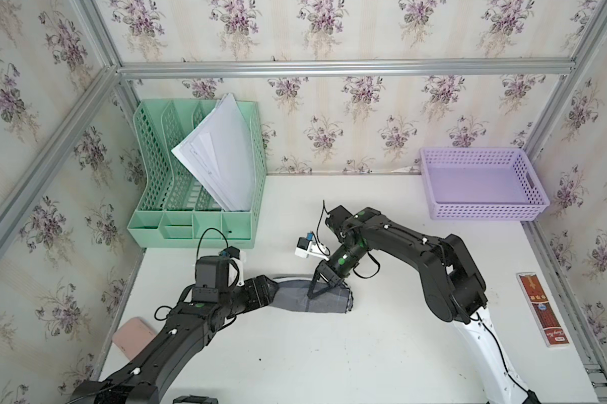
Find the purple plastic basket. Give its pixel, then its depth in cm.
(461, 183), 123.5 cm
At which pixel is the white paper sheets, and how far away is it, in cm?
(216, 150), 97.0 cm
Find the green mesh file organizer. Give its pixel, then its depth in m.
(181, 209), 1.126 m
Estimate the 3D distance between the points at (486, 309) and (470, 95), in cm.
67.4
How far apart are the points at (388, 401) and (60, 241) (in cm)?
78.8
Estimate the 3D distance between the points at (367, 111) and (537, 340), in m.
0.756
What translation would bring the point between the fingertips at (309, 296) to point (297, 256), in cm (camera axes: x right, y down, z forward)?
-2.7, -10.0, -0.6
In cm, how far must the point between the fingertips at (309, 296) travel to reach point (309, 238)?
14.4
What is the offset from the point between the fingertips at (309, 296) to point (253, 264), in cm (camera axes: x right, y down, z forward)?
-17.4, -5.3, 17.6
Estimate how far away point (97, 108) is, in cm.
85.6
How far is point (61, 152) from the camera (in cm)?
73.7
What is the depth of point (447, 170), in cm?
125.4
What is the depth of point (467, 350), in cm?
66.1
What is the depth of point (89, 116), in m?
0.826
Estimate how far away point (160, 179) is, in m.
1.165
